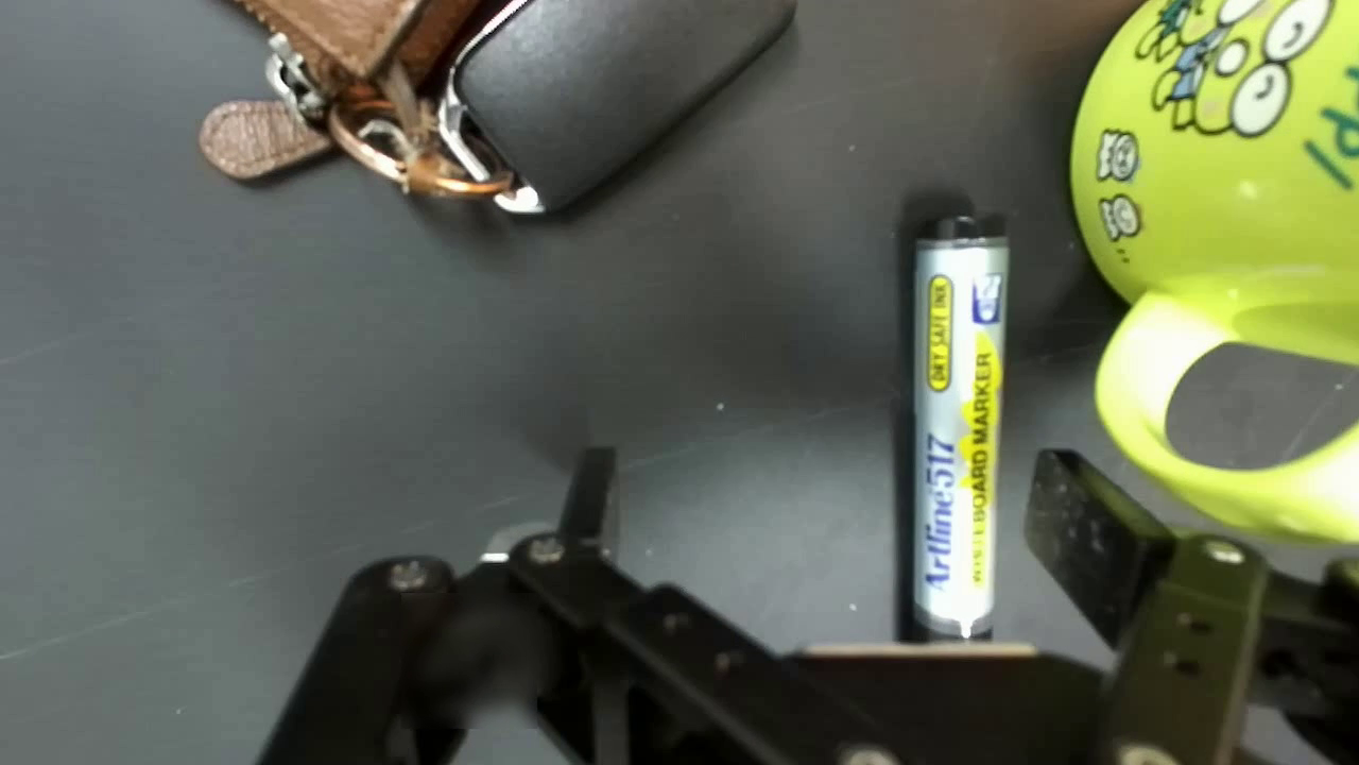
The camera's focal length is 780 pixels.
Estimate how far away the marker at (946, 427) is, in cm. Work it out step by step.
Actual size ≈ 1.8 cm
Opposite edges: (913, 427), (1000, 429)
Apparent size = √((1000 - 913)² + (429 - 427)²) = 87 px
Distance = focal length × actual size / apparent size = 780 × 1.8 / 87 = 16.1 cm
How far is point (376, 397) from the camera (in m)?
0.170
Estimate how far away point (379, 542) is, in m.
0.176
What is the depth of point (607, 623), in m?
0.092
